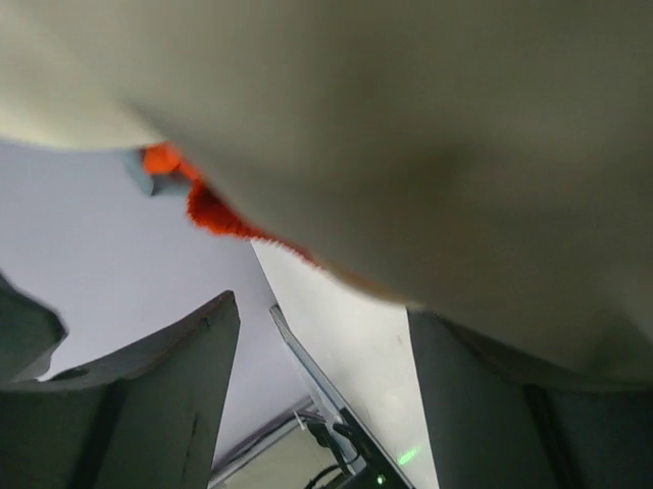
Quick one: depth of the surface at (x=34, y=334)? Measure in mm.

That's 170 mm.

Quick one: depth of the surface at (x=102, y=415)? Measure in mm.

That's 59 mm.

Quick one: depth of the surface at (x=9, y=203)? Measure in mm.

That's 408 mm.

